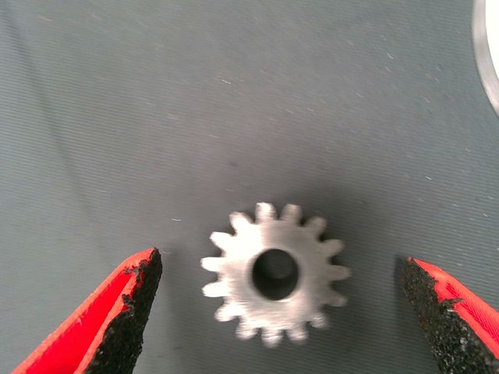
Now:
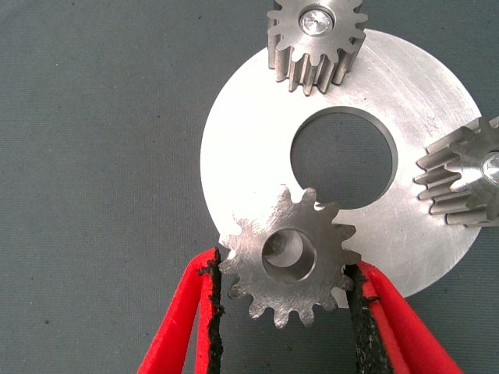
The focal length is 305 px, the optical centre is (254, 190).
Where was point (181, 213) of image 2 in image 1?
[430, 59]
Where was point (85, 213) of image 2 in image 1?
[297, 37]
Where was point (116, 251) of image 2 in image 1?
[335, 92]
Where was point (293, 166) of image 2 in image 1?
out of view
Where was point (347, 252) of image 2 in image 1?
on the gripper
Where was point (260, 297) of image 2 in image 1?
moved
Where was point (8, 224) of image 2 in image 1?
[190, 34]
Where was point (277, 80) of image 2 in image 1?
out of view
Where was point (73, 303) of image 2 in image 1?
[268, 149]
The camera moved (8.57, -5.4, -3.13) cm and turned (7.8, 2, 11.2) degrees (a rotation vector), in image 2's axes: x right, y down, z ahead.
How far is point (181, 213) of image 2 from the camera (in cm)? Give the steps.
In image 1: (430, 59)
Lens distortion: small
Without the rotation = (430, 59) rotated by (-7.8, -2, -11.2) degrees = (385, 79)
Parallax in x = 385 - 181 = 204 px
Pixels from centre = 385 - 254 = 131 px
Depth = (focal length · move right - pixels from centre · move ahead) / parallax = (305 · 8.57 - 131 · (-3.13)) / 204 = (2613.85 - (-410.03)) / 204 = 3023.88 / 204 = 14.8 cm
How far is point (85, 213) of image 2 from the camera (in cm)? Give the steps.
In image 1: (297, 37)
Lens distortion: small
Without the rotation = (297, 37) rotated by (-7.8, -2, -11.2) degrees = (259, 82)
Parallax in x = 259 - 85 = 174 px
Pixels from centre = 259 - 254 = 5 px
Depth = (focal length · move right - pixels from centre · move ahead) / parallax = (305 · 8.57 - 5 · (-3.13)) / 174 = (2613.85 - (-15.65)) / 174 = 2629.5 / 174 = 15.1 cm
